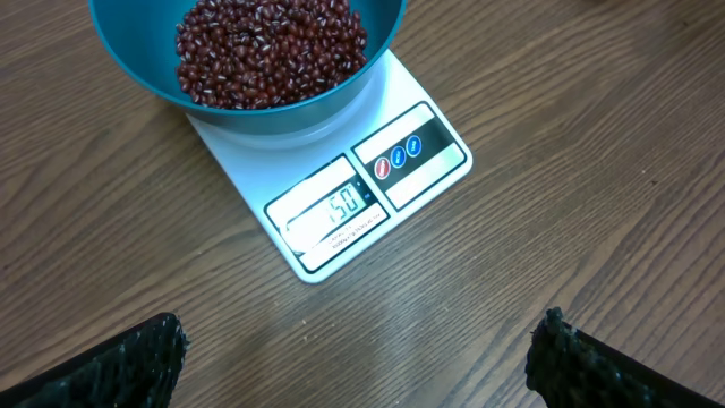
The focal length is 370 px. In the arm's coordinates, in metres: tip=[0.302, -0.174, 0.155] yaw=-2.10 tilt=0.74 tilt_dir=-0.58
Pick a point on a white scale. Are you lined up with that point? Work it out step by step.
White scale: at (333, 180)
Spot straight below the gripper: (350, 320)
Offset right in the image ≈ -0.015 m
Offset up in the image ≈ 0.092 m
Image right, in the arm's axes = (cos(yaw), sin(yaw)) = (cos(-2.10), sin(-2.10)) = (-0.505, -0.863)
Image up, in the arm's axes = (-sin(yaw), cos(yaw)) = (0.863, -0.505)
Move = offset right * image right + offset up * image up = -0.015 * (-0.505, -0.863) + 0.092 * (0.863, -0.505) = (0.087, -0.034) m
Target = tip + move = (0.302, -0.174) + (0.087, -0.034) = (0.389, -0.208) m
Distance to move = sqrt(0.087^2 + (-0.034)^2) = 0.093 m
Lined up (within 0.02 m)? 0.093 >= 0.02, so no
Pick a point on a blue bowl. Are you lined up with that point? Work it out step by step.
Blue bowl: at (134, 23)
Spot straight below the gripper: (350, 320)
Offset right in the image ≈ -0.130 m
Offset up in the image ≈ 0.164 m
Image right, in the arm's axes = (cos(yaw), sin(yaw)) = (cos(-2.10), sin(-2.10)) = (-0.505, -0.863)
Image up, in the arm's axes = (-sin(yaw), cos(yaw)) = (0.863, -0.505)
Move = offset right * image right + offset up * image up = -0.130 * (-0.505, -0.863) + 0.164 * (0.863, -0.505) = (0.207, 0.029) m
Target = tip + move = (0.302, -0.174) + (0.207, 0.029) = (0.509, -0.145) m
Distance to move = sqrt(0.207^2 + 0.029^2) = 0.209 m
Lined up (within 0.02 m)? 0.209 >= 0.02, so no
